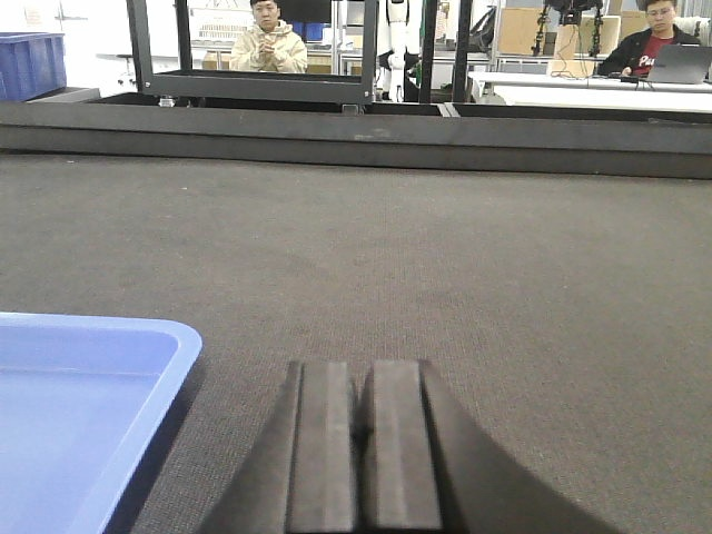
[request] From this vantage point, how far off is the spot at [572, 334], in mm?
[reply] 438 millimetres
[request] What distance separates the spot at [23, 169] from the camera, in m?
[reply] 0.850 metres
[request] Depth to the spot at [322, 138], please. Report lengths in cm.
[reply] 88.2 centimetres
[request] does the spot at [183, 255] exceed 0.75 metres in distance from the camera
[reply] no
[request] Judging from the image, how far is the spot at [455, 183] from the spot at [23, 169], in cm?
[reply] 66.0 centimetres
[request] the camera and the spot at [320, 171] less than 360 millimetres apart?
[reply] no
